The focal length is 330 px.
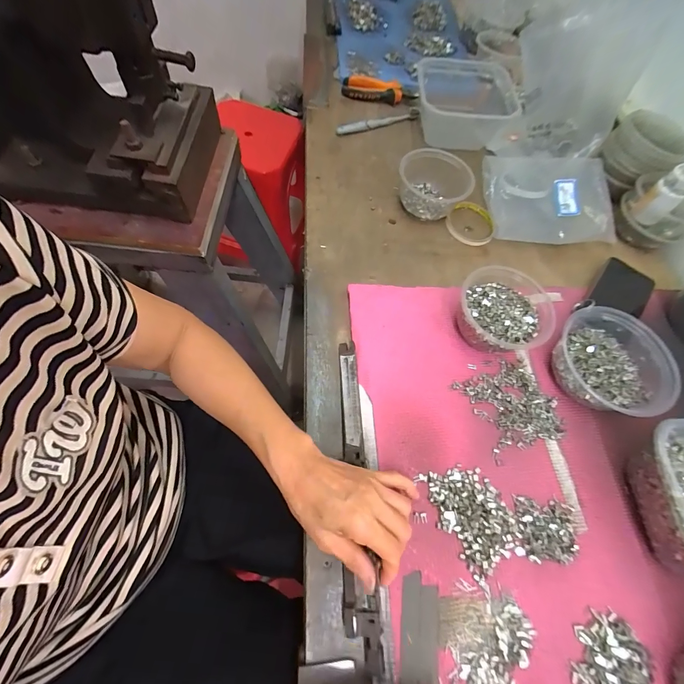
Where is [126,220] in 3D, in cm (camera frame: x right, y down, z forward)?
(-33.2, -18.8, 51.6)

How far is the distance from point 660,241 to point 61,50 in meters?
0.85

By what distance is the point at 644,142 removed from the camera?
1.794 feet

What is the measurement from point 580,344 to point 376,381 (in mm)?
266

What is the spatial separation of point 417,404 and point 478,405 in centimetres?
7.6

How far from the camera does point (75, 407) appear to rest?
241 millimetres

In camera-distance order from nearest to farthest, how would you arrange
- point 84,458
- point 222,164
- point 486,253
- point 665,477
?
point 84,458
point 665,477
point 486,253
point 222,164

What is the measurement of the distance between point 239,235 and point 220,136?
10.45 inches

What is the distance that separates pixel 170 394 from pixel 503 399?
19.31 inches

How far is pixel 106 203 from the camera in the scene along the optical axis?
0.50 m

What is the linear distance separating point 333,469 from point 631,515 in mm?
343

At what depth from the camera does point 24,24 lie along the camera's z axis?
1.114 feet

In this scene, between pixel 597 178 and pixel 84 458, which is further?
pixel 597 178

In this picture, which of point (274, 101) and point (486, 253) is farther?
point (274, 101)

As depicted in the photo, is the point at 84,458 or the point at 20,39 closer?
the point at 84,458

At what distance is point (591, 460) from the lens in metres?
0.40

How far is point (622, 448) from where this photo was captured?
403 millimetres

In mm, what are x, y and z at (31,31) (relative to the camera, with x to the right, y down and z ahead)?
(-320, -320, 346)

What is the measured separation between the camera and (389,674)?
0.957 feet

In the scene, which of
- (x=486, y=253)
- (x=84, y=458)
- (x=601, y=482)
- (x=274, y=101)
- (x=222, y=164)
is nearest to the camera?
(x=84, y=458)

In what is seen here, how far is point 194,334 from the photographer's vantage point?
0.36 metres

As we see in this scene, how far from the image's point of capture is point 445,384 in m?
0.42

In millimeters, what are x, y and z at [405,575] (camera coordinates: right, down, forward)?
(62, 228, 327)
